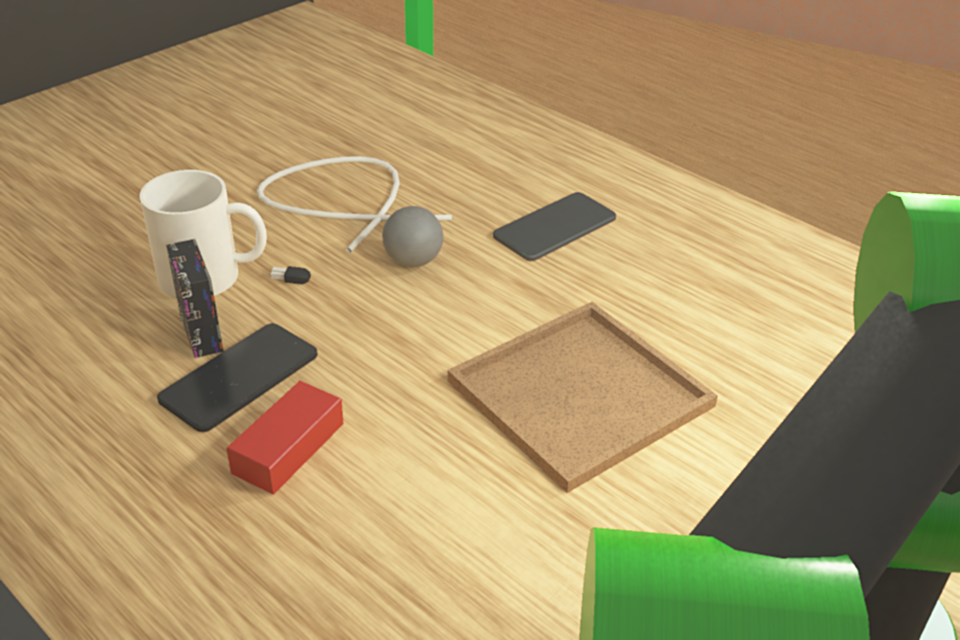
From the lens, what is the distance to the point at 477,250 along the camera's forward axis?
1.189 metres

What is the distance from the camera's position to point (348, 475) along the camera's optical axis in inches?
36.16

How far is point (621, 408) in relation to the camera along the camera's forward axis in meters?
0.988

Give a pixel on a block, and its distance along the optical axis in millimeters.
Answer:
(285, 437), 906 millimeters

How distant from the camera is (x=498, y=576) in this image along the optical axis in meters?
0.838

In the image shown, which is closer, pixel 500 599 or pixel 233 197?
pixel 500 599

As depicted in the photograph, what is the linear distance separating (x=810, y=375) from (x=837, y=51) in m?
3.024

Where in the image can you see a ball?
[412,236]

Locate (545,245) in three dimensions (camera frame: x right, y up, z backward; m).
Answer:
(0.074, 0.084, -1.185)

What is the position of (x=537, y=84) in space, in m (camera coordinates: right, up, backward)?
(0.189, 0.775, -3.475)

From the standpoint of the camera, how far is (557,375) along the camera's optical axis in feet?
3.353

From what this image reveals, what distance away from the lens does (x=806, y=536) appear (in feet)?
1.568

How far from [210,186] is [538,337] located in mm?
380

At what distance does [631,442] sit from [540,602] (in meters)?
0.183

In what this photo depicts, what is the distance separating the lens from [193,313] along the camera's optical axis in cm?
100.1

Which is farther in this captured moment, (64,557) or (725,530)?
(64,557)

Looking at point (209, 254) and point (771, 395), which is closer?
point (771, 395)

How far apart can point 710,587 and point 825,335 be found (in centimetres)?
68.6

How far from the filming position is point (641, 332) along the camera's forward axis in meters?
1.081
